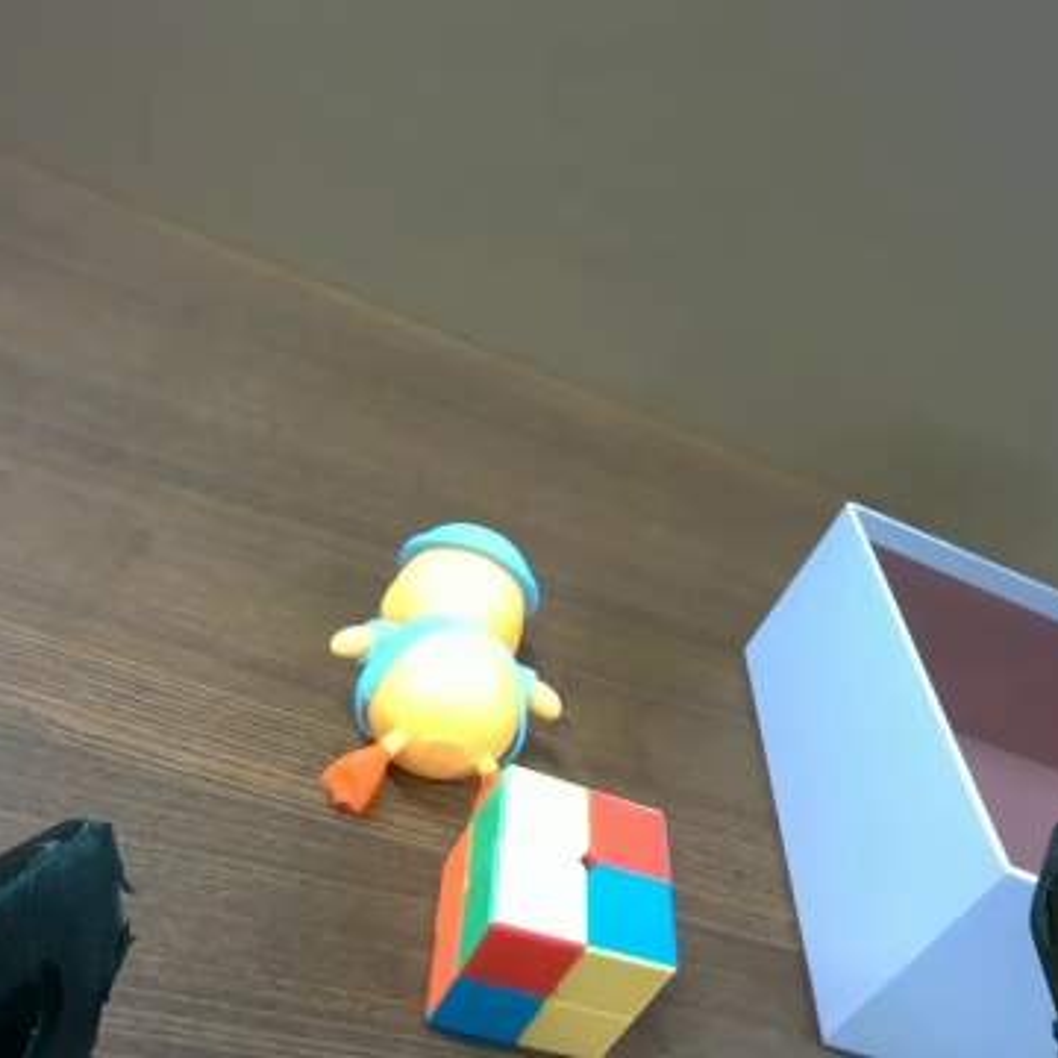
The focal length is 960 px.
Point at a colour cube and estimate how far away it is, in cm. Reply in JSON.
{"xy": [553, 950], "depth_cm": 22.6}
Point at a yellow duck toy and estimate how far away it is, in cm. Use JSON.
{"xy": [448, 695], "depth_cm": 29.0}
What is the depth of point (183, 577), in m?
0.34
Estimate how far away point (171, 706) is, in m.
0.29
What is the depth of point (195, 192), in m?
0.56
